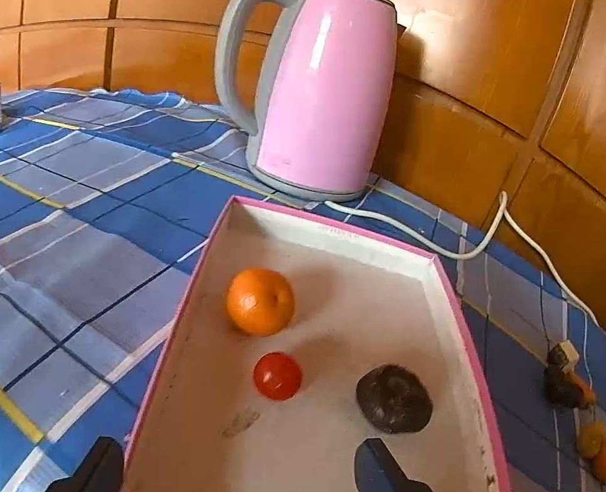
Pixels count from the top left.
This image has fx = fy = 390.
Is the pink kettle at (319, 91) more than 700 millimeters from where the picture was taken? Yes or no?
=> no
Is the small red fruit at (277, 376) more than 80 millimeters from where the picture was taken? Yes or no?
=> yes
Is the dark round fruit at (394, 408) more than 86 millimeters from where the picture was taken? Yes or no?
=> yes
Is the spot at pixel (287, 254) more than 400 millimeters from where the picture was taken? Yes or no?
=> no
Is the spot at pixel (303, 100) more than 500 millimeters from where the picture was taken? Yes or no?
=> no
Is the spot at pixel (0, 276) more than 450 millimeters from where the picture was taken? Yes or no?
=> no
